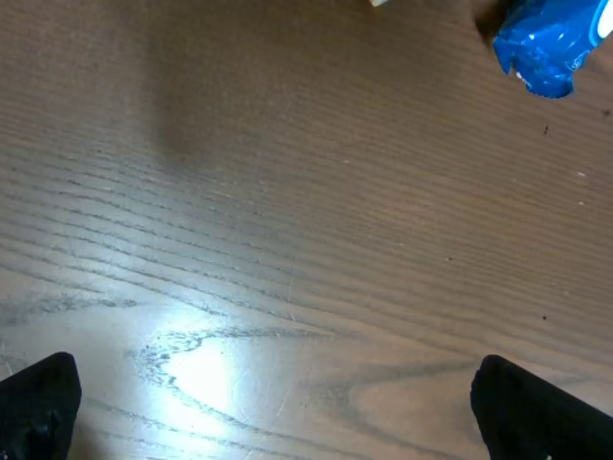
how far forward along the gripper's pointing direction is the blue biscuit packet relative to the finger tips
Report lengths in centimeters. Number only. 13.3
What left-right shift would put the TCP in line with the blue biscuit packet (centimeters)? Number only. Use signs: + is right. 12.6
